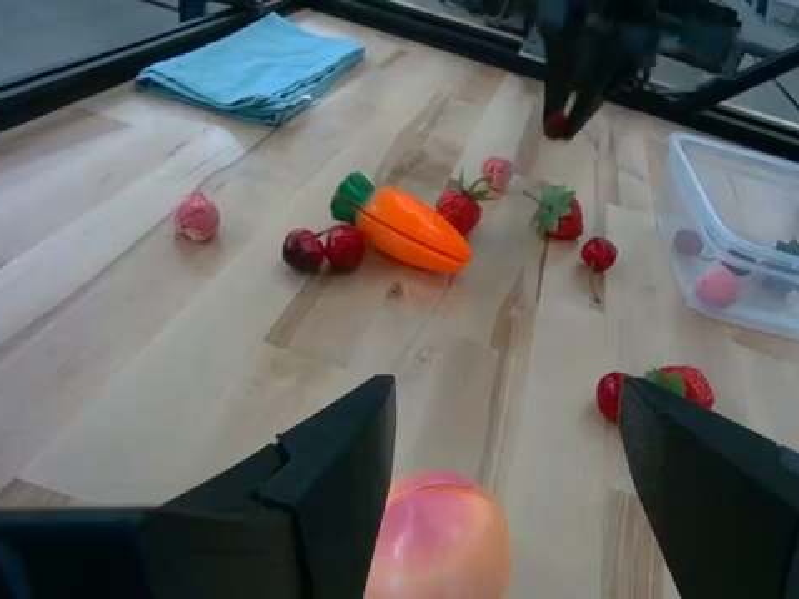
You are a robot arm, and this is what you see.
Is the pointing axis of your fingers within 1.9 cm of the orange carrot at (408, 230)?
No.

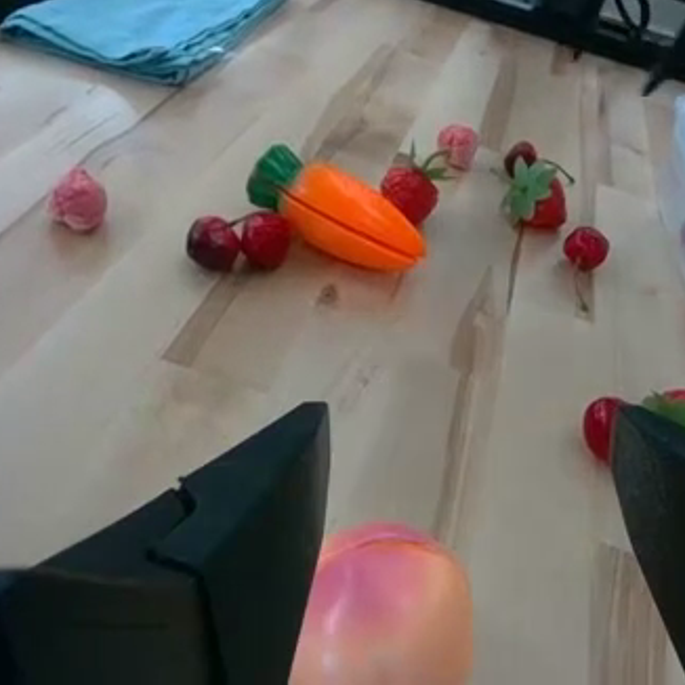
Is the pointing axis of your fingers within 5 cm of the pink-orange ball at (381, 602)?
No.

